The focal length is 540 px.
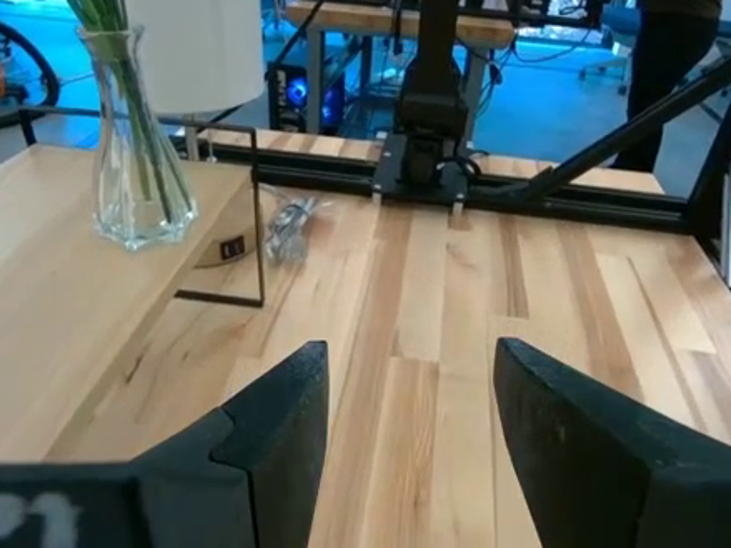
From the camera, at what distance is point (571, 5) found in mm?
1998

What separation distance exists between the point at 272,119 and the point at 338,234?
83.67 inches

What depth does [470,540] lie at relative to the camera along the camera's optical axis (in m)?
0.353

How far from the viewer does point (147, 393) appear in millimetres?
435

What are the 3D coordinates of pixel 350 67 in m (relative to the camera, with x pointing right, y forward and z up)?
(-0.087, 3.100, 1.192)

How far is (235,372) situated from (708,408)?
405mm

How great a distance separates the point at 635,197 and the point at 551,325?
1.031ft

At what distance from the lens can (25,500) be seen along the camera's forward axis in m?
0.035

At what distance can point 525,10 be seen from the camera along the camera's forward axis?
2028 mm

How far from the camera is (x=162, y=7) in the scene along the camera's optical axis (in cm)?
43.4

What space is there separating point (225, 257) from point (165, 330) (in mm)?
119

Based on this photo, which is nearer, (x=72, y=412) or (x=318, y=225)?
(x=72, y=412)

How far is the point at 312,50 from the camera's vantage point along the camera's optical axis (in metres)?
2.065

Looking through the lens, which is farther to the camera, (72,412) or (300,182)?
(300,182)

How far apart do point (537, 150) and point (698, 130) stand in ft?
3.907

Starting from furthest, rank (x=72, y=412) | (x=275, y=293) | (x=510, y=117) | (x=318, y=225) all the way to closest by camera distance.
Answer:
1. (x=510, y=117)
2. (x=318, y=225)
3. (x=275, y=293)
4. (x=72, y=412)

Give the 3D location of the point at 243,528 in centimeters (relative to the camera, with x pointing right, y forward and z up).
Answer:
(-1.2, 5.4, -2.5)

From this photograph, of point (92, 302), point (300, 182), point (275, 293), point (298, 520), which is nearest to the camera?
point (298, 520)

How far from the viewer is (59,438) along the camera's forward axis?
0.748 ft

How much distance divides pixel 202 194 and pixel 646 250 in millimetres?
538

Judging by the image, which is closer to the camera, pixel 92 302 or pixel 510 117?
pixel 92 302

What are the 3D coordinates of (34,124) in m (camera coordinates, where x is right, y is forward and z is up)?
(-0.289, 0.467, 0.131)

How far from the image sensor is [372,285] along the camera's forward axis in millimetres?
571
